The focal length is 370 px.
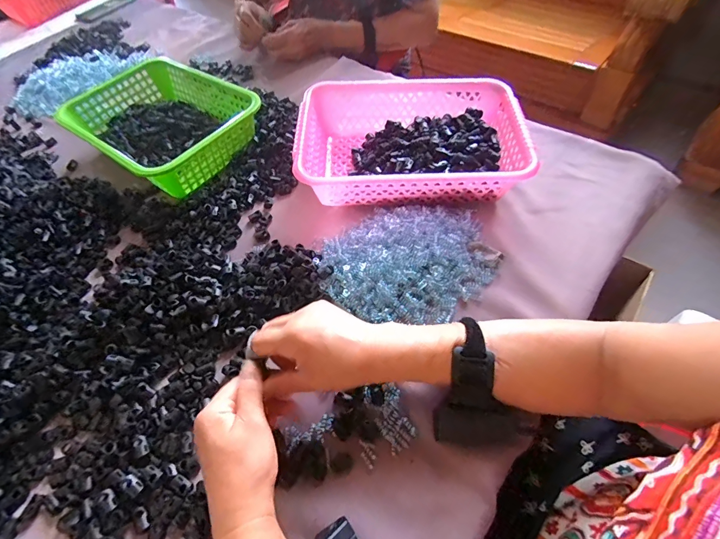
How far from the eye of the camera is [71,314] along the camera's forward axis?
449mm

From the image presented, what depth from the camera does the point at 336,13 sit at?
0.89 meters

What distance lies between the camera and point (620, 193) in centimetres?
51.9

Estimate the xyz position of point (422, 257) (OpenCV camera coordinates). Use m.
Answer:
(0.075, -0.015, 0.449)

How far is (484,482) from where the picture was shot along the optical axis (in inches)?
13.00

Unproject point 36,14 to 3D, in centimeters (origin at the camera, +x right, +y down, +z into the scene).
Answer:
(-95.6, -75.2, 109.5)

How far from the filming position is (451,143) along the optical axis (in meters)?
0.53

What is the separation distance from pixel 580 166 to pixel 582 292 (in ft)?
0.77

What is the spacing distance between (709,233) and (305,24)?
1.25 metres

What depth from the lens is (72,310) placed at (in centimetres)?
45.5

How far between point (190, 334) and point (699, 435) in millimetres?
452

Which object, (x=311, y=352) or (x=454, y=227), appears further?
(x=454, y=227)

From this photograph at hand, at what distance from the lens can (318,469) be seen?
13.44 inches

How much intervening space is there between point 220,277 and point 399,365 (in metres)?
0.26

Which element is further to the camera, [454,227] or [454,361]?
[454,227]

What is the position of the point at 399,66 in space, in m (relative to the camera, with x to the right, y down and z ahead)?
(0.104, -0.531, 0.968)

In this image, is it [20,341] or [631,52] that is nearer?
[20,341]

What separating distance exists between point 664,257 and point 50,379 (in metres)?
1.46

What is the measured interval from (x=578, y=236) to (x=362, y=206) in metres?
0.29

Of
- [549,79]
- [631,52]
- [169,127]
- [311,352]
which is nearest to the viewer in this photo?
[311,352]

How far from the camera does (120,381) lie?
0.39 meters

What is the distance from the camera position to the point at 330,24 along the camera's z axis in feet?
2.62

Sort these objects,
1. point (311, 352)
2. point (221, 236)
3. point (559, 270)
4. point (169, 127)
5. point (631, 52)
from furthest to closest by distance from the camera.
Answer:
1. point (631, 52)
2. point (169, 127)
3. point (221, 236)
4. point (559, 270)
5. point (311, 352)
